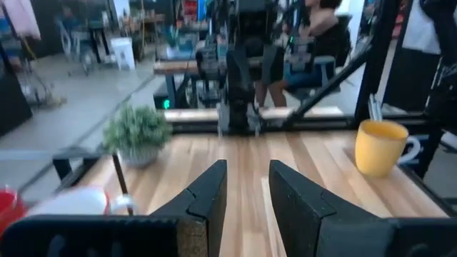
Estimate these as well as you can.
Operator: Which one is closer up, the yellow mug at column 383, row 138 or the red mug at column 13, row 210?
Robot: The red mug
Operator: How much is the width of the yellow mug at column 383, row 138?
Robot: 131 millimeters
